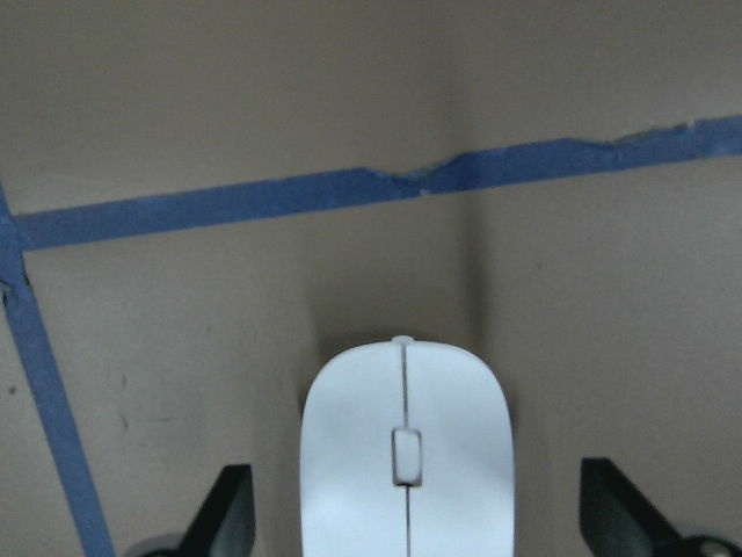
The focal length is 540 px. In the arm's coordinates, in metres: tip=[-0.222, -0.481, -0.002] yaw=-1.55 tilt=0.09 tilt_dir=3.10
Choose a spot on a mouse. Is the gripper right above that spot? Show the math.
Mouse: pixel (408, 469)
Where the gripper would land: (413, 474)
Error right in the image ≈ -0.003 m
Error up in the image ≈ 0.014 m
Image right, in the arm's axes = (cos(yaw), sin(yaw)) = (cos(-1.55), sin(-1.55)) = (0.021, -1.000)
Image up, in the arm's axes = (-sin(yaw), cos(yaw)) = (1.000, 0.021)
Move = error right × image right + error up × image up = -0.003 × (0.021, -1.000) + 0.014 × (1.000, 0.021) = (0.014, 0.003) m
Target = tip + move = (-0.222, -0.481) + (0.014, 0.003) = (-0.208, -0.478) m
Distance to move = √(0.014² + 0.003²) = 0.014 m
Lined up (within 0.02 m)? 0.014 < 0.02, so yes
